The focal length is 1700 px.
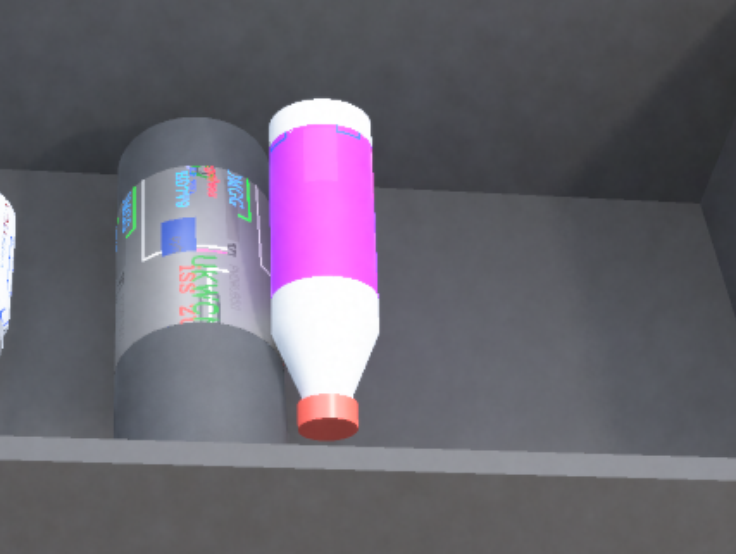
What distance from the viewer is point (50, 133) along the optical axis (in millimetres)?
1011

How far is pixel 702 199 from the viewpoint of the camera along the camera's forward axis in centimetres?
109.9

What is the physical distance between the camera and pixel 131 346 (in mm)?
855

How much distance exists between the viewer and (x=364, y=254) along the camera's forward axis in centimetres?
86.7

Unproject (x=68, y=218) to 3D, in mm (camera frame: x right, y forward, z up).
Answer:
(-178, 1007, 35)

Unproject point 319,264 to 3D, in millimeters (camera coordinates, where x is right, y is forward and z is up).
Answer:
(-24, 853, 6)

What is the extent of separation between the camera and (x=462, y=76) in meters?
1.009

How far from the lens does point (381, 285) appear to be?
100.8 cm

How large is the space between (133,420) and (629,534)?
10.29 inches

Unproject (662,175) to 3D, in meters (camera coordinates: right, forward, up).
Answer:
(0.185, 1.081, 0.064)

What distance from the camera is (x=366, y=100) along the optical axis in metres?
1.015

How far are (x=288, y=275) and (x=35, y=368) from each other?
165mm

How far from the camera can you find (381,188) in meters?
1.067

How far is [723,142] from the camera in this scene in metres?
1.066
